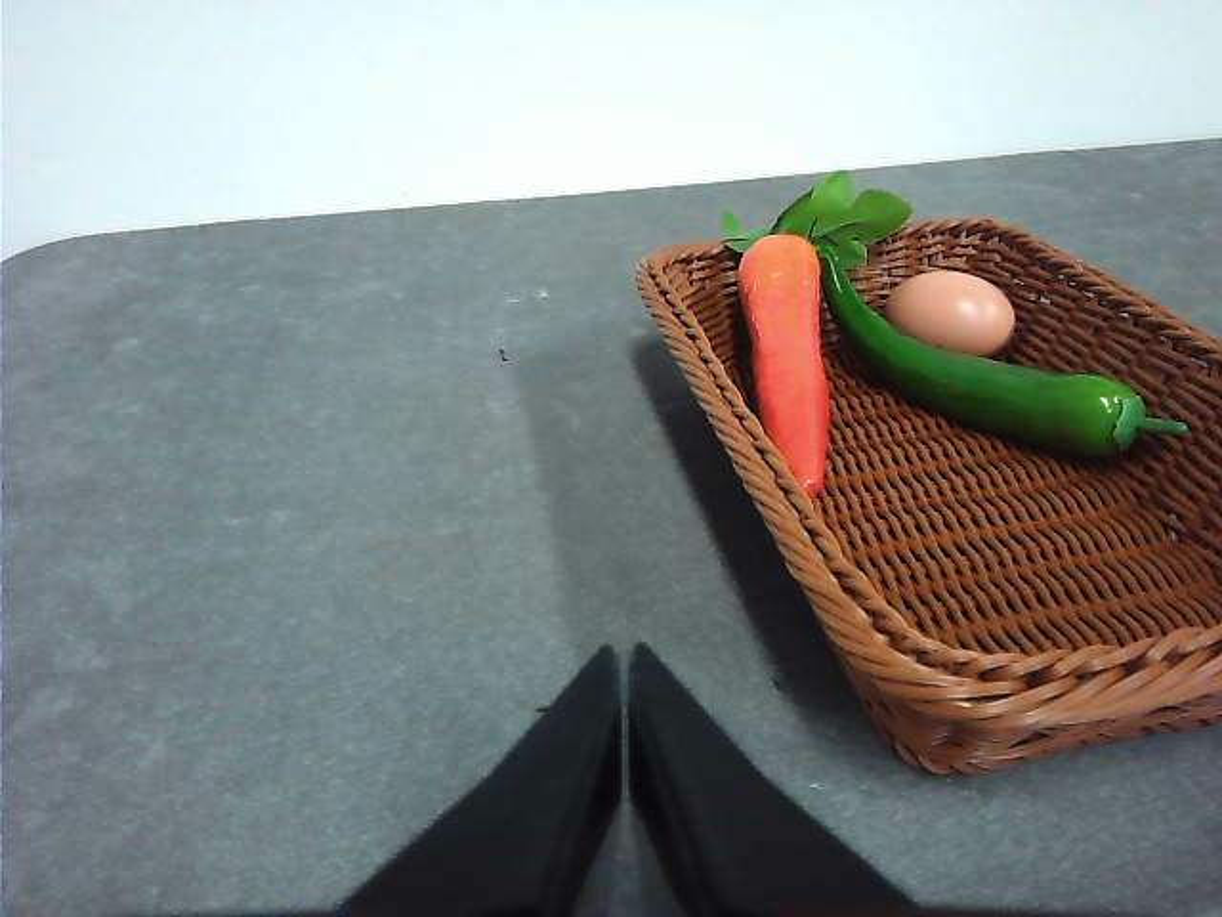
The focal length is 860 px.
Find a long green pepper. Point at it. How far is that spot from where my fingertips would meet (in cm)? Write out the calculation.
Where the fingertips would meet: at (632, 668), depth ≈ 12.3 cm
Long green pepper: at (1062, 411), depth ≈ 33.4 cm
Forward = object depth − fingertip depth = 33.4 − 12.3 = 21.1 cm
Right of the fingertips ≈ 16.6 cm
Down from the fingertips ≈ -4.8 cm
Straight-line distance = √(forward² + right² + down²) = √(21.1² + 16.6² + (-4.8)²) = 27.3 cm
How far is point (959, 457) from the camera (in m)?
0.36
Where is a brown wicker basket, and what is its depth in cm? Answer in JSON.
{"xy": [1016, 600], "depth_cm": 28.8}
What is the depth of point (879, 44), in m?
0.71
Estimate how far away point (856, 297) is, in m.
0.42
